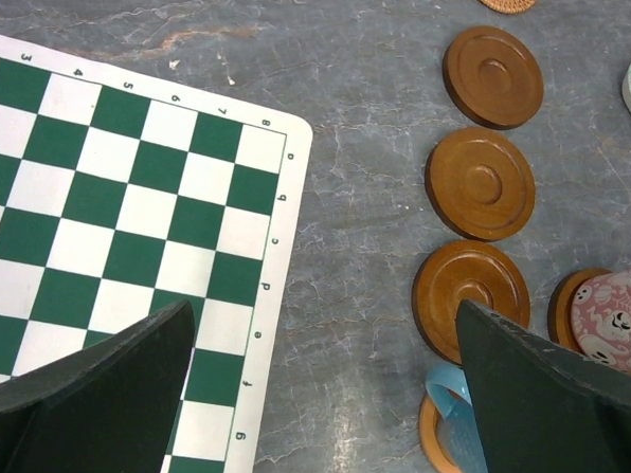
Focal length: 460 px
<question>If an object at the centre and the blue mug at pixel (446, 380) were listed from right to left, would the blue mug be listed after or before the centre object?
A: after
B: before</question>
<answer>B</answer>
<question>Splitting the image down the middle and listing items per half, on which half's list, right or left, does the blue mug appear?
A: left
B: right</question>
<answer>B</answer>
